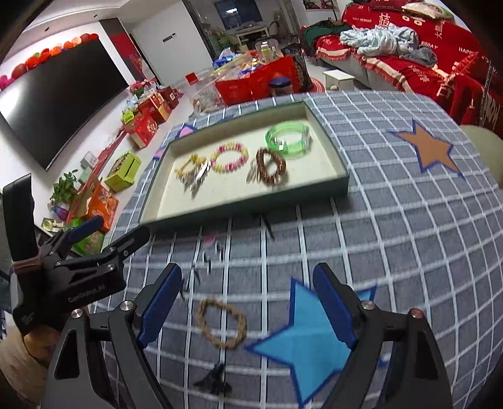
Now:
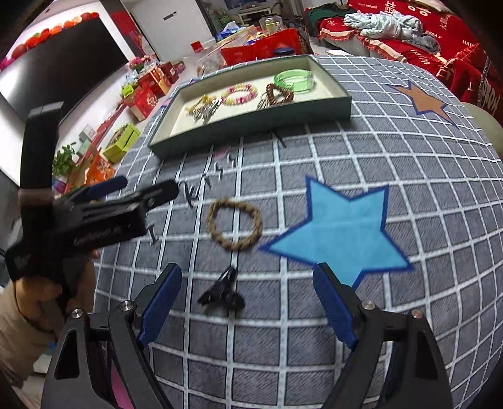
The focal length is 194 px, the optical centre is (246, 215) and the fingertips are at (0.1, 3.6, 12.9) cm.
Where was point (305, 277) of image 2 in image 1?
[282, 374]
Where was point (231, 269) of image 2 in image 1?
[219, 363]
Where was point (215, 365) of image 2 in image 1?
out of view
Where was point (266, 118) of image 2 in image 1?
[255, 203]
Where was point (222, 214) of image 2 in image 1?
[210, 312]
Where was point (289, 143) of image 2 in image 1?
[277, 234]
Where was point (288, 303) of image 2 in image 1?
[266, 392]
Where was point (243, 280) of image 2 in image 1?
[230, 372]
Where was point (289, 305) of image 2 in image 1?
[267, 393]
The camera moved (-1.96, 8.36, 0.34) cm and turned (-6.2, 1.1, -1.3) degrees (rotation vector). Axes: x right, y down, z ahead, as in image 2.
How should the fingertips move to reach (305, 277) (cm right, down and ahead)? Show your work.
Same point in image 1: (282, 374)
Lens distortion: too large to triangulate
Estimated depth ≈ 14.4 cm
Right of the camera ≈ 4.7 cm
Down from the camera ≈ 4.9 cm
From the fingertips = (right, down, depth) - fingertips = (4.7, 4.9, 14.4) - (0.1, 3.6, 12.9) = (4.6, 1.3, 1.5) cm
Would the fingertips close on that exact spot? maybe
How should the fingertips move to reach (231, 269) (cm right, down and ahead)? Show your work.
Same point in image 1: (219, 363)
Lens distortion: too large to triangulate
Estimated depth ≈ 15.8 cm
Right of the camera = (x - centre x) * depth / focal length = (231 - 246) * 15.8 / 194 = -1.2 cm
Down from the camera = (y - centre y) * depth / focal length = (269 - 215) * 15.8 / 194 = 4.4 cm
From the fingertips = (right, down, depth) - fingertips = (-1.2, 4.4, 15.8) - (0.1, 3.6, 12.9) = (-1.3, 0.8, 2.9) cm
Would the fingertips close on that exact spot? no
